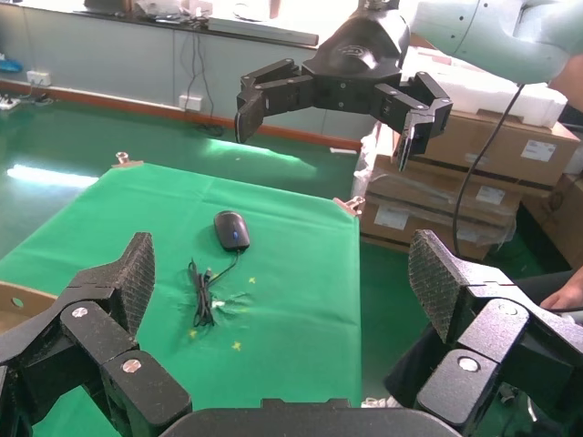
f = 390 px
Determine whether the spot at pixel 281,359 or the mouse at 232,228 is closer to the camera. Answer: The spot at pixel 281,359.
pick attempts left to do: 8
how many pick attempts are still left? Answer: there are 8 pick attempts left.
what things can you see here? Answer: i can see a computer mouse with its cable, a green cloth held by clips, cardboard boxes, another robot gripper and part of a person.
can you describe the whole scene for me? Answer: a green-covered table stands in a room with a shiny green floor, and a black wired mouse lies on it. another robot arm with a black gripper reaches in from above, with cardboard boxes stacked behind it. part of a person shows at the right edge, and the camera's own gripper fingers are in the foreground.
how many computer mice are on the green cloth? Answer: there is one computer mouse on the green cloth.
